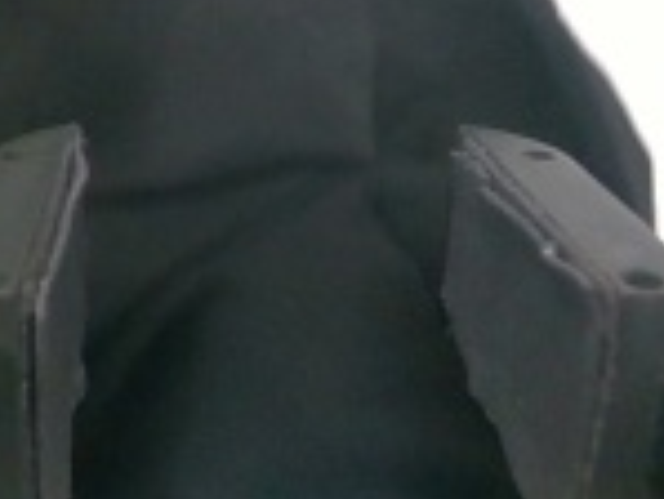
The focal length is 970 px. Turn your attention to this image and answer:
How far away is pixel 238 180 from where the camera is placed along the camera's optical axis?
0.402 feet

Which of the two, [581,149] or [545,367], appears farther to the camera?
[581,149]

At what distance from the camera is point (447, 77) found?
13.8 cm

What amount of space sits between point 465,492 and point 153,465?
3.2 cm

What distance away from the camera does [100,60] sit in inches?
5.12

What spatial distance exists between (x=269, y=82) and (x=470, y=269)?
0.044 metres

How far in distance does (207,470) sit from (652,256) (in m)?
0.048

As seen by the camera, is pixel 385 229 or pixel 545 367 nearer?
pixel 545 367

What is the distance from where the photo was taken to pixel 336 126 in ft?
0.416

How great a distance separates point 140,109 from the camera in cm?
12.7

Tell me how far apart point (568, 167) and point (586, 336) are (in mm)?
24

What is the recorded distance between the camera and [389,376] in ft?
0.350

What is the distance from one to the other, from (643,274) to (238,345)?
0.048 metres

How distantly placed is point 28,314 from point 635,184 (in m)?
0.091

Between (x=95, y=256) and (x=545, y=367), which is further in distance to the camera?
(x=95, y=256)

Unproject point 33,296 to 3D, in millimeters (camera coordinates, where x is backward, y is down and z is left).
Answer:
(-70, 4, 22)

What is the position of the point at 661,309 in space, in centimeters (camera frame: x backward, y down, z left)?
(-7.5, 0.4, -2.3)

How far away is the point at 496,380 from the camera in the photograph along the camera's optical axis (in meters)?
0.094

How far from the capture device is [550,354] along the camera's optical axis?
0.083 meters

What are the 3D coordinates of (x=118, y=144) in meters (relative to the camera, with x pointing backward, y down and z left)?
(-0.124, -0.014, 0.028)

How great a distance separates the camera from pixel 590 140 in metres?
0.134
